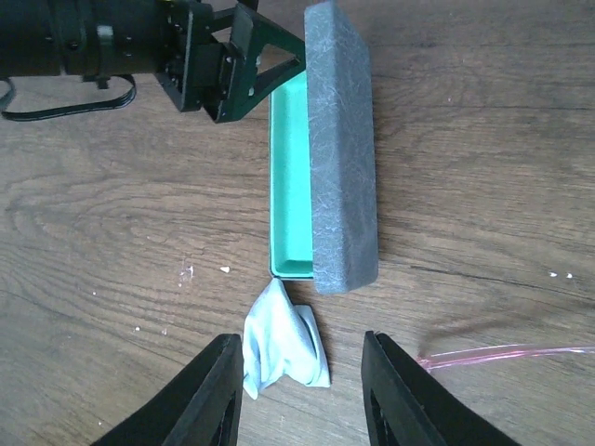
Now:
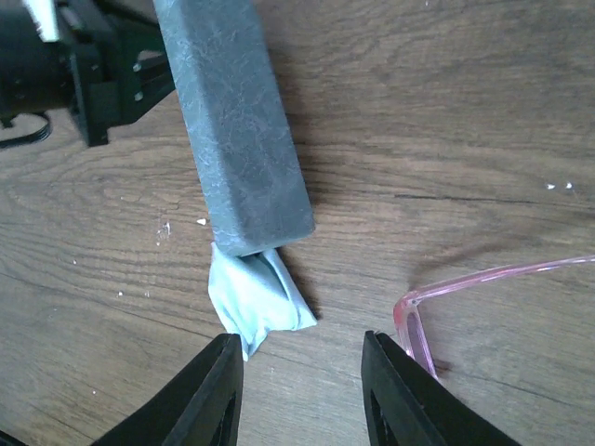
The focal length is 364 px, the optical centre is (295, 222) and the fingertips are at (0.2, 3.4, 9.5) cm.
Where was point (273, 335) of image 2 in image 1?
[287, 385]
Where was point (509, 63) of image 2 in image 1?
[520, 161]
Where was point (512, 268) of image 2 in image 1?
[517, 346]
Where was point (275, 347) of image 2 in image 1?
[287, 397]
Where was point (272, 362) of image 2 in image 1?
[283, 411]
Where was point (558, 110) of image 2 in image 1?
[562, 207]
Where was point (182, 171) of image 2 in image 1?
[210, 219]
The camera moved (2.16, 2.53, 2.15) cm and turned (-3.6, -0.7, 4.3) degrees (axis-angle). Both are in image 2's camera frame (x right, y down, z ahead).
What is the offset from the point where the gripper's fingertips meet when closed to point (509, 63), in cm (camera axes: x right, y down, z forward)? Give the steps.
In image 1: (520, 161)
Lens distortion: small
With the camera's turn undone = (520, 161) rotated by (3.6, 0.7, -4.3) degrees = (523, 119)
Parallax in y = 119 - 63 = 56 px
Pixels from centre = 119 - 222 = -103 px
Depth = (focal length * move down - pixels from centre * move ahead) / parallax = (364 * 2.53 - (-103) * 2.15) / 56 = (920.92 - (-221.45)) / 56 = 1142.37 / 56 = 20.4 cm
Right of the camera ~ 12.2 cm
Down from the camera ~ -9.1 cm
Offset = (right, down, depth) - fingertips = (12.2, -9.1, 20.4) - (0.2, 3.4, 9.5) = (12.0, -12.5, 10.9) cm
Between the fingers? no
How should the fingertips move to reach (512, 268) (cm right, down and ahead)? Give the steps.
In image 1: (517, 346)
Lens distortion: small
With the camera's turn undone = (517, 346) rotated by (3.6, 0.7, -4.3) degrees = (527, 305)
Parallax in y = 305 - 268 = 37 px
Pixels from centre = 305 - 222 = 83 px
Depth = (focal length * move down - pixels from centre * move ahead) / parallax = (364 * 2.53 - 83 * 2.15) / 37 = (920.92 - 178.45) / 37 = 742.47 / 37 = 20.1 cm
Right of the camera = (x - centre x) * depth / focal length = (512 - 295) * 20.1 / 364 = 12.0 cm
Down from the camera = (y - centre y) * depth / focal length = (268 - 222) * 20.1 / 364 = 2.5 cm
Offset = (right, down, depth) - fingertips = (12.0, 2.5, 20.1) - (0.2, 3.4, 9.5) = (11.8, -0.9, 10.6) cm
Between the fingers? no
